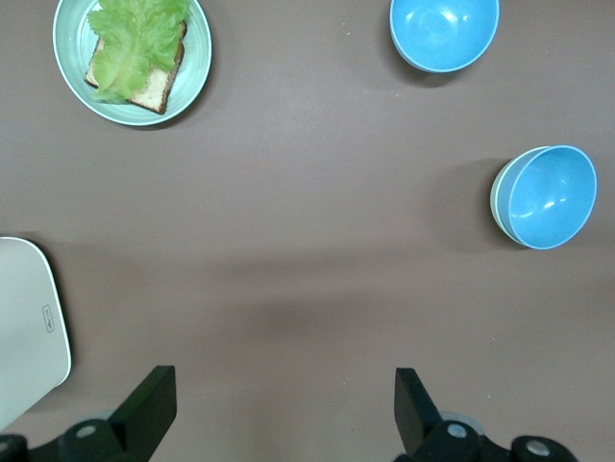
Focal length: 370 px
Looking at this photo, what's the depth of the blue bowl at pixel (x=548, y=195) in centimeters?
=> 51.8
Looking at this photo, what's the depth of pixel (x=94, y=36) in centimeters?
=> 47.7
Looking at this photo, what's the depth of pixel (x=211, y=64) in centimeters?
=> 49.9
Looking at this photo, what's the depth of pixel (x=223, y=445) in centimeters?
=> 58.5
